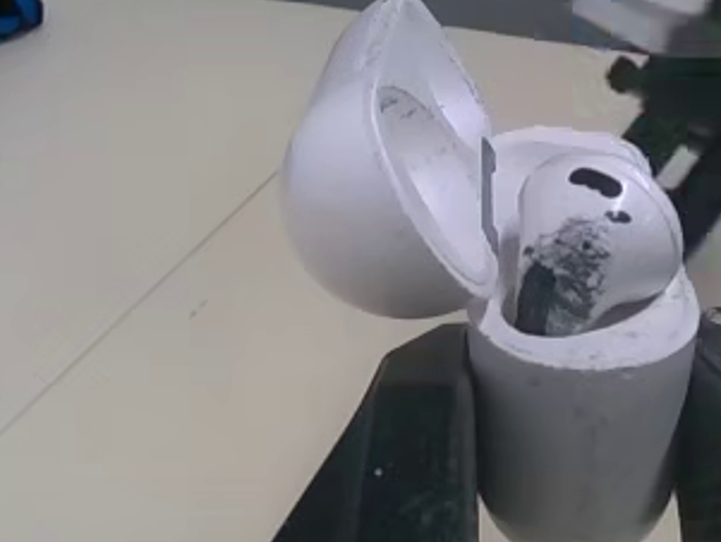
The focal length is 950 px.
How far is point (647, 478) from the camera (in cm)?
8.3
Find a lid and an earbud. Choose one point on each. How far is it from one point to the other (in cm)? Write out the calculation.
Lid: at (386, 169), depth ≈ 7.8 cm
Earbud: at (600, 233), depth ≈ 7.8 cm
Gap in the image plane ≈ 1.8 cm
Depth gap = 7.8 - 7.8 = 0.0 cm
Total distance = sqrt(gap in the image plane^2 + depth gap^2) = sqrt(1.8^2 + 0.0^2) = 1.8 cm
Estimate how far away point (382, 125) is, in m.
0.080
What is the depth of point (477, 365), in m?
0.080
